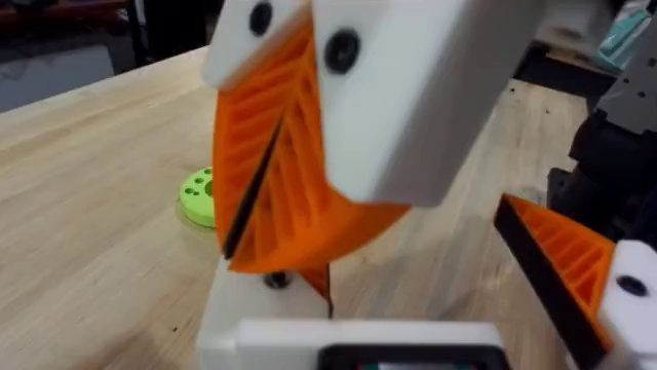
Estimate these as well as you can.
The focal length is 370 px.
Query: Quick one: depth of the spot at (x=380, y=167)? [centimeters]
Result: Roughly 9.1 centimeters from the viewpoint.
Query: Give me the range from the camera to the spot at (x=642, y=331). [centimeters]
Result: 8.1 centimeters.
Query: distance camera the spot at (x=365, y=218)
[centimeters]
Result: 10.7 centimeters, roughly.
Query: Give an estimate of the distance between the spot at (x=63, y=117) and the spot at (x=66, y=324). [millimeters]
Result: Best guess: 351 millimeters.
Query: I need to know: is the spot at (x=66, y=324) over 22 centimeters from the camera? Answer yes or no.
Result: Yes
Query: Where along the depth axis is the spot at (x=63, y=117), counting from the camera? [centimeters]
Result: Estimated at 52.3 centimeters.
